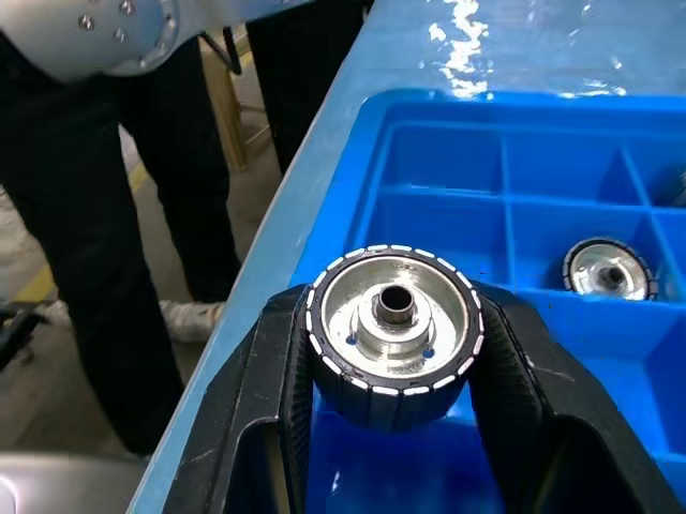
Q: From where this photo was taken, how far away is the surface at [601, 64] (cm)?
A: Close to 34.2 centimetres.
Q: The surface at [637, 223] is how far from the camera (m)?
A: The depth is 0.168 metres.
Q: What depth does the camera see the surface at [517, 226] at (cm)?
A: 17.9 centimetres or so.
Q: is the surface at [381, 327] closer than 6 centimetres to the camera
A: no
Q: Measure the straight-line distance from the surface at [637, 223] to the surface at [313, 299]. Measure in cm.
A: About 15.2 centimetres, straight-line.
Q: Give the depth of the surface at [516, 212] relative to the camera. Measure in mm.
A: Around 176 millimetres.
